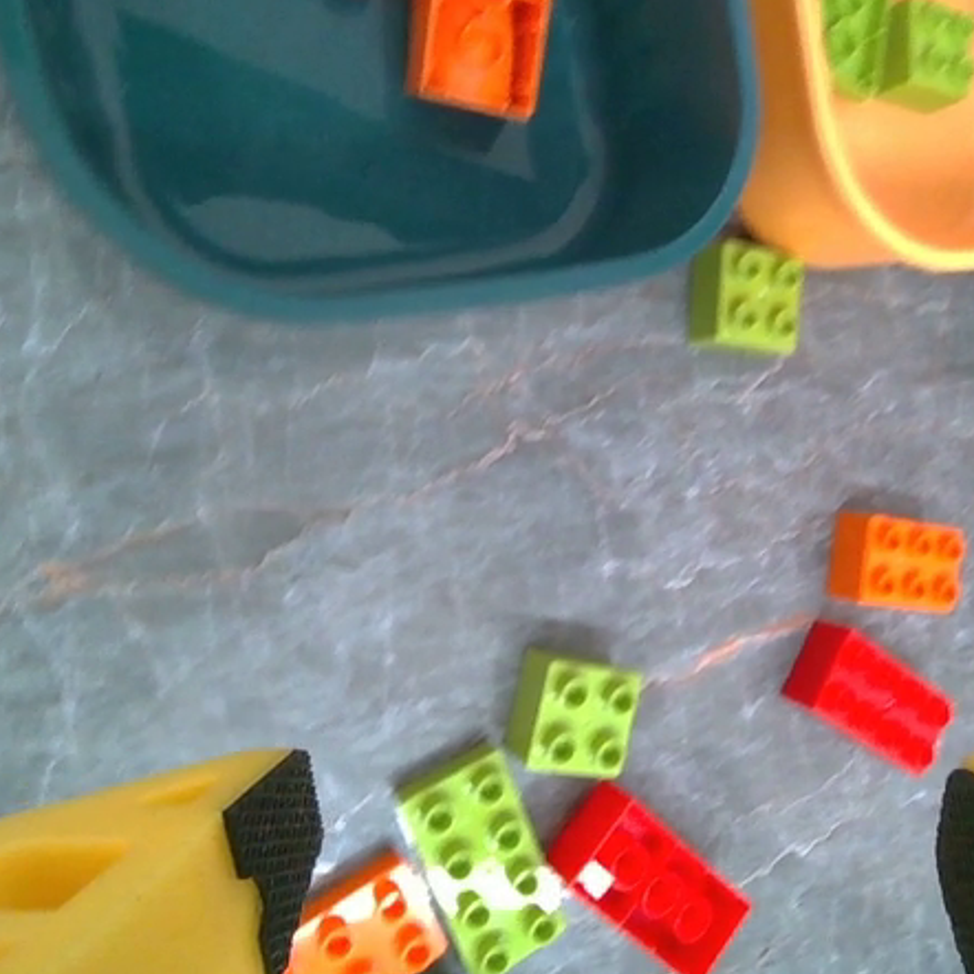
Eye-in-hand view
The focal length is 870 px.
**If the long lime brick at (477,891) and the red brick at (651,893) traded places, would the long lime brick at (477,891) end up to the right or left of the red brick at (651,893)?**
Right.

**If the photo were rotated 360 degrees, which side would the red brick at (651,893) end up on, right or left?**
Right.

